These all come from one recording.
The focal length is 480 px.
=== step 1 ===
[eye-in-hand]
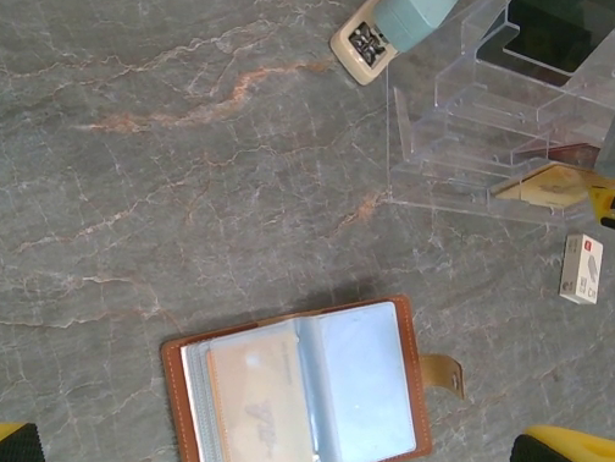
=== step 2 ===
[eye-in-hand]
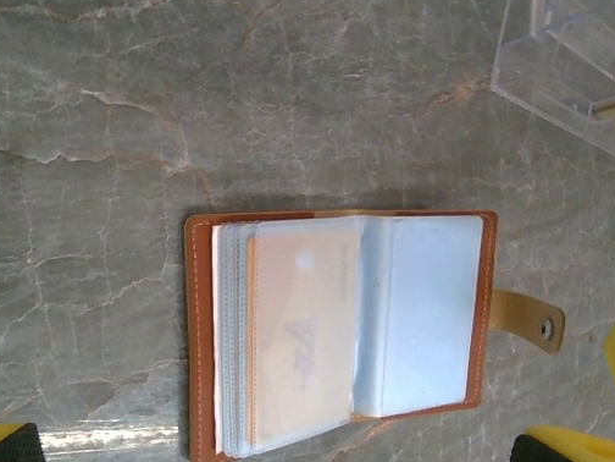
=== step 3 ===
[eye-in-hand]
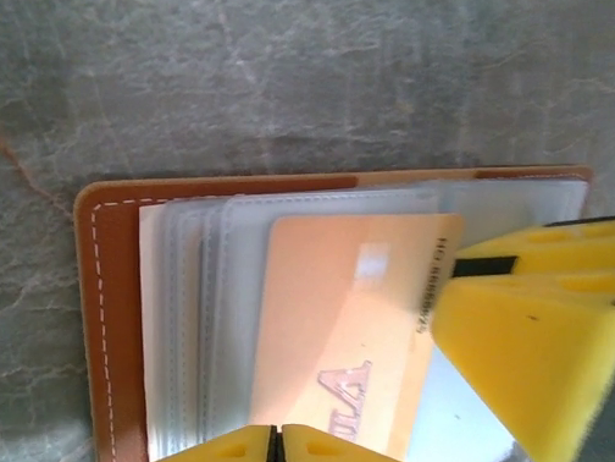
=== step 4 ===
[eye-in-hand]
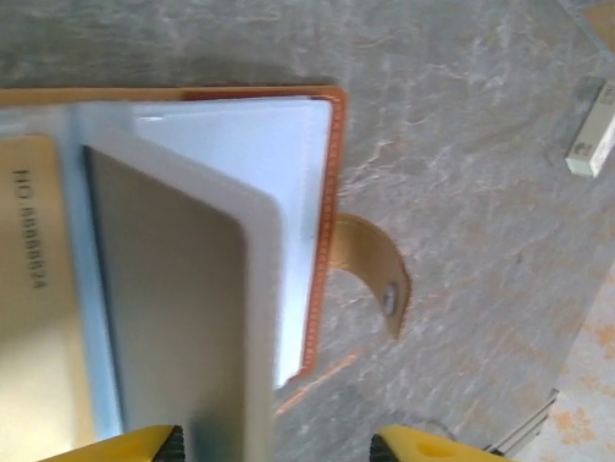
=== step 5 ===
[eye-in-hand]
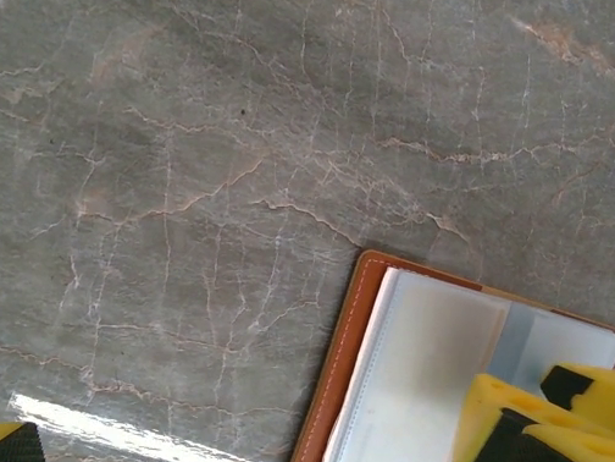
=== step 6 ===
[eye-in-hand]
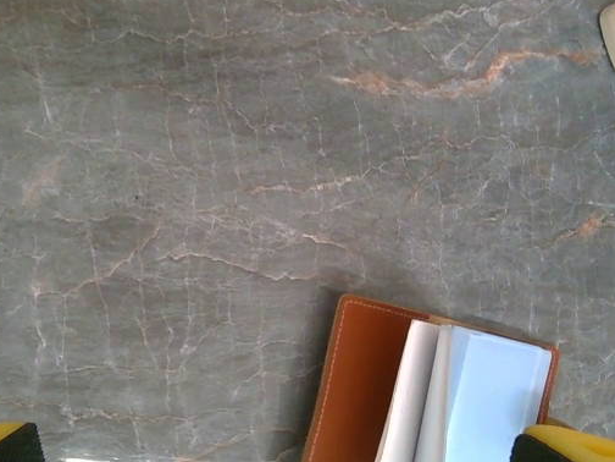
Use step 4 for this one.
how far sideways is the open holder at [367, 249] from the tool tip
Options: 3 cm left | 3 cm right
3 cm right
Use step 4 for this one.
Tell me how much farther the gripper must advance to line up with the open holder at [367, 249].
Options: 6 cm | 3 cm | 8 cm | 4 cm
8 cm
